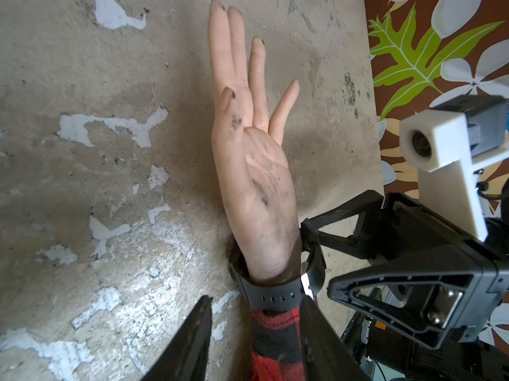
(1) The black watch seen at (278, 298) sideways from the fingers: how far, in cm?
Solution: 1.4 cm right
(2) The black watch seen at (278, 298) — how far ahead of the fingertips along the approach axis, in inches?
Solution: 1.5 in
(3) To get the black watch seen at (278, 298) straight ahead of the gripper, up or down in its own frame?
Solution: down
